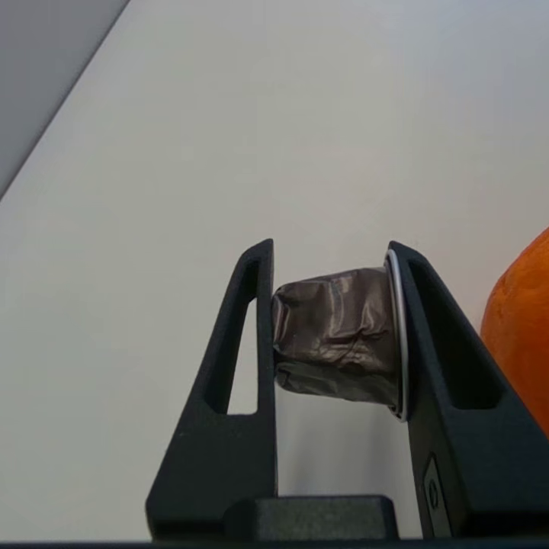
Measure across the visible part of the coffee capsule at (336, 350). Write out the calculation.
Actual span ≈ 3.6 cm
Endpoints: (331, 275), (340, 399)
Span in pixels = √((340 - 331)² + (399 - 275)²) = 124 px
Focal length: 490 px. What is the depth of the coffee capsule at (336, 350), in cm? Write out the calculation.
Depth = focal length × actual span / span in pixels = 490 × 3.6 / 124 = 14.2 cm
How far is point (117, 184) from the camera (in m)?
0.230
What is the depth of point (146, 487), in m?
0.162
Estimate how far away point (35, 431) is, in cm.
17.4
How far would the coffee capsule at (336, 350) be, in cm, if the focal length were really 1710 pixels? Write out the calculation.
Depth = focal length × actual span / span in pixels = 1710 × 3.6 / 124 = 49.6 cm
